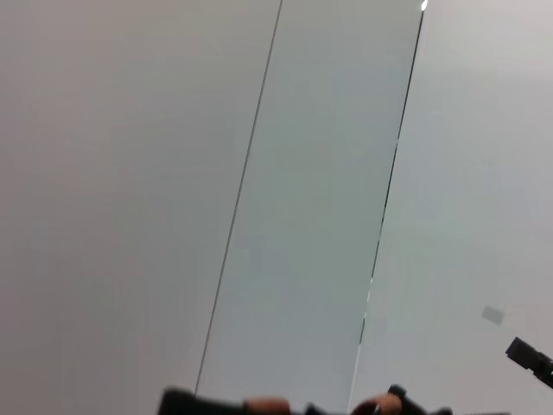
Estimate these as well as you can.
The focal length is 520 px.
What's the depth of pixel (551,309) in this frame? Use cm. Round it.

Pixel (551,309) sits about 80 cm away.

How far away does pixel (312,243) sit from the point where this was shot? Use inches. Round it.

The camera is 30 in from pixel (312,243).

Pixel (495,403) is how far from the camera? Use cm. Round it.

The camera is 81 cm from pixel (495,403).

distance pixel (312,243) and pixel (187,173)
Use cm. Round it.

Estimated: 27 cm.

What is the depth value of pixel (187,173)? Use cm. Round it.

Roughly 53 cm from the viewpoint.

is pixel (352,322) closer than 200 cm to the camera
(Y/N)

Y

